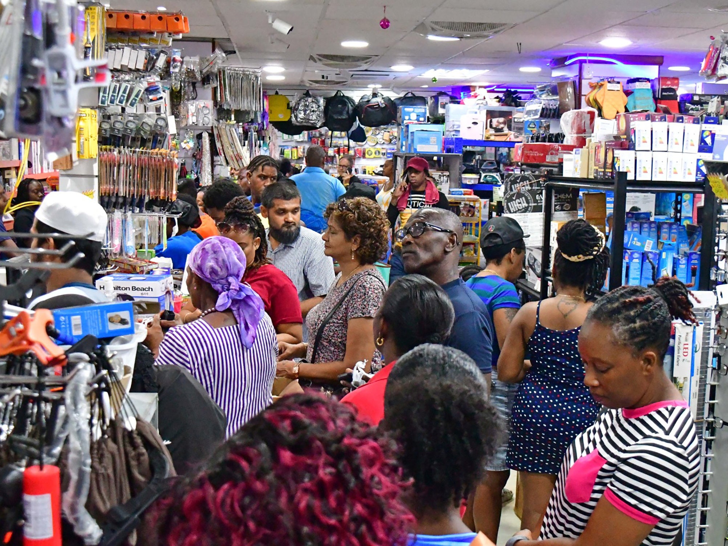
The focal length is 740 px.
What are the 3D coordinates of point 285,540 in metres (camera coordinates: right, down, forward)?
(-0.09, 0.30, 0.84)

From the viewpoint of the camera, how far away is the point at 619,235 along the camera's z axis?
11.4ft

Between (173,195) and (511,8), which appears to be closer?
(173,195)

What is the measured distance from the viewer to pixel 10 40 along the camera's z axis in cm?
96

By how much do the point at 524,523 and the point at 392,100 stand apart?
41.4 ft

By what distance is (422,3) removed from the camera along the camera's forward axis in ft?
24.2

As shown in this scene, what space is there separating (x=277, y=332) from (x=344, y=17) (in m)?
5.80

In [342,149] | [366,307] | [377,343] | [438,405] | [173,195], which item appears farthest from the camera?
[342,149]

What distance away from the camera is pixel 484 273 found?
11.7 ft

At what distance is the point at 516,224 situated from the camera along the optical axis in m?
3.80

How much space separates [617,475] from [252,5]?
6886 millimetres

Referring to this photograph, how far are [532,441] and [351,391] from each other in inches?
35.1

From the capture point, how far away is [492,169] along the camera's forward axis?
40.2 ft

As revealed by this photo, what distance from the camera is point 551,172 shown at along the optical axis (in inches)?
216

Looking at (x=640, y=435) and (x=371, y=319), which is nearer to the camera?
(x=640, y=435)

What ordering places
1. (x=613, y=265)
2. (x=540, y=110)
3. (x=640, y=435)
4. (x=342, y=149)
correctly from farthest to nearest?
(x=342, y=149) → (x=540, y=110) → (x=613, y=265) → (x=640, y=435)

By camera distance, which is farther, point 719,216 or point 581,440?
point 719,216

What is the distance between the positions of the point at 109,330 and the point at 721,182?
7.94 ft

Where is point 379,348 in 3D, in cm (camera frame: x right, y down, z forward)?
(5, 24, 240)

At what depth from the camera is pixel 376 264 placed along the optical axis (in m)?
6.47

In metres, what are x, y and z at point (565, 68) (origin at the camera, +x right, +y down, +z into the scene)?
(3.19, -3.25, 11.75)

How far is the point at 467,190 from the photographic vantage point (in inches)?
320

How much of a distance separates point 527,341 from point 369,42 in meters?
8.04
